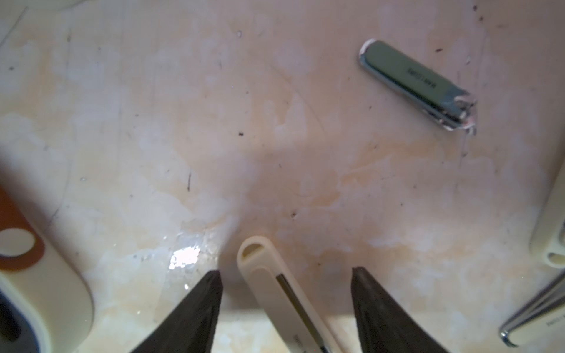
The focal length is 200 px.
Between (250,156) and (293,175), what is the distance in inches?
0.88

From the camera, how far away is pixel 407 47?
0.094 meters

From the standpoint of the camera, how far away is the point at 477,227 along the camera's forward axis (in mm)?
103

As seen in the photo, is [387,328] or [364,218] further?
[364,218]

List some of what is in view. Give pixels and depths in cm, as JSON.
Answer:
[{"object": "counter", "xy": [184, 137], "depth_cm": 9.5}, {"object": "silver clipper", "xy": [409, 83], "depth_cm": 8.9}]

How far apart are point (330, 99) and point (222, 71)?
0.052 meters

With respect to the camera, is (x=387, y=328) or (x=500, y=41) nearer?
(x=387, y=328)

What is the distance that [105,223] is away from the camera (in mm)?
96

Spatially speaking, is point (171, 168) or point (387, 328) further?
point (171, 168)

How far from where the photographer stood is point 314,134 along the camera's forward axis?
9.6 centimetres

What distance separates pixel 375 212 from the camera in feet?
0.332

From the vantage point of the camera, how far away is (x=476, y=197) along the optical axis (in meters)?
0.101

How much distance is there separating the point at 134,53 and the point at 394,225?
0.483ft

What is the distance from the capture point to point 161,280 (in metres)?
0.101

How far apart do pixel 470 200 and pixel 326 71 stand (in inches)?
3.77

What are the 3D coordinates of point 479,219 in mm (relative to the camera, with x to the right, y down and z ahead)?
(102, 22, 103)

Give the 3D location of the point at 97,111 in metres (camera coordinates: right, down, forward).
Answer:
(-0.086, -0.027, 0.092)

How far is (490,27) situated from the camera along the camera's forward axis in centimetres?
9.4
